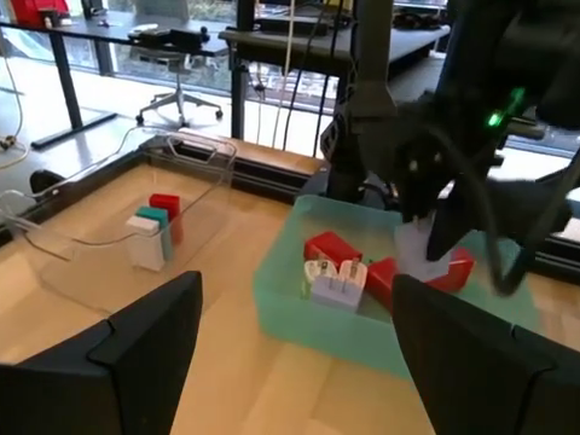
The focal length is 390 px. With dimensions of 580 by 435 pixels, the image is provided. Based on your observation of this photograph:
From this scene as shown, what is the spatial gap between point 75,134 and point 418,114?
308.8cm

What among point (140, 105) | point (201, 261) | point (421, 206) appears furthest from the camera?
point (140, 105)

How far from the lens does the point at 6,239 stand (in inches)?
18.75

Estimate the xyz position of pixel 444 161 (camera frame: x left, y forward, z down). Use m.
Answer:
(-0.117, 0.310, -0.043)

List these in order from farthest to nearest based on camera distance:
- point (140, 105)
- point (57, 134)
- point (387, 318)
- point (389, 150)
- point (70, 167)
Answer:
point (140, 105) → point (57, 134) → point (70, 167) → point (387, 318) → point (389, 150)

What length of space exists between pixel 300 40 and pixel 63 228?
0.703m

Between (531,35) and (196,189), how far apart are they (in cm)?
49.0

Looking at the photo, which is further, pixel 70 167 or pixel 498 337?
pixel 70 167

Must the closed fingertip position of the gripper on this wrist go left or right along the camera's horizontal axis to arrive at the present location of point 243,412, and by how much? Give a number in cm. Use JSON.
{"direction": "left", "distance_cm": 4.1}

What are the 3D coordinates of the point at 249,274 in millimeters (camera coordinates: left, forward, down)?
(50, 472, 70)

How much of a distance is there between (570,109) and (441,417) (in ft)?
0.708

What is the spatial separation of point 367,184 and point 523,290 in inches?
9.37

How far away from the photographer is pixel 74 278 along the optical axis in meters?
0.436

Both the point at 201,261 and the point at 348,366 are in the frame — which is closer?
the point at 348,366

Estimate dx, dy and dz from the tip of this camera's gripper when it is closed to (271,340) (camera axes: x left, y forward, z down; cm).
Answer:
(2.1, 28.4, 10.4)

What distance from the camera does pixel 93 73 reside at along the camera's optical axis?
158.33 inches

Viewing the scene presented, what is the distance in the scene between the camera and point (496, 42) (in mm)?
271

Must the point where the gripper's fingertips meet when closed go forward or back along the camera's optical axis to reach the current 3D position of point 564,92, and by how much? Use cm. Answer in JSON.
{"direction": "forward", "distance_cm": 11.5}

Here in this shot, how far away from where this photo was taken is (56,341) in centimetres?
36.4

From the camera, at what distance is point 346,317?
0.350 meters

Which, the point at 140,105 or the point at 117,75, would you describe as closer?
the point at 140,105

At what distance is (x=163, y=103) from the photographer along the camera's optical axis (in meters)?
3.250

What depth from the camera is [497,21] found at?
0.880 ft

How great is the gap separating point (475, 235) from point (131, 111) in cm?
327.3

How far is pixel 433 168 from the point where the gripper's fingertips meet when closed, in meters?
0.238

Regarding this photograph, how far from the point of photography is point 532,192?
11.07 inches

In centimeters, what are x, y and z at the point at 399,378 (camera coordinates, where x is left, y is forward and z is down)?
(-10.2, 37.3, 15.1)
